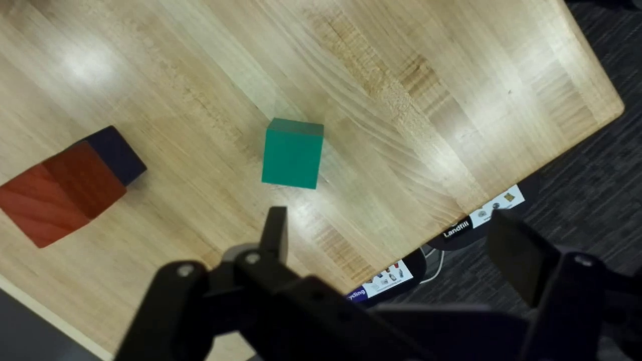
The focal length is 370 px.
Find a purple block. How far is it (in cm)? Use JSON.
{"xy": [118, 153], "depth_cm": 31.5}
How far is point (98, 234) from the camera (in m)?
0.37
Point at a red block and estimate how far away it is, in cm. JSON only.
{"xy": [55, 196], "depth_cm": 24.3}
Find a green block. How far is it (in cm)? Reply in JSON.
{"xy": [292, 155], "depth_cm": 28.2}
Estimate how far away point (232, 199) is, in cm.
35.1
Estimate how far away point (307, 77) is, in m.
0.30
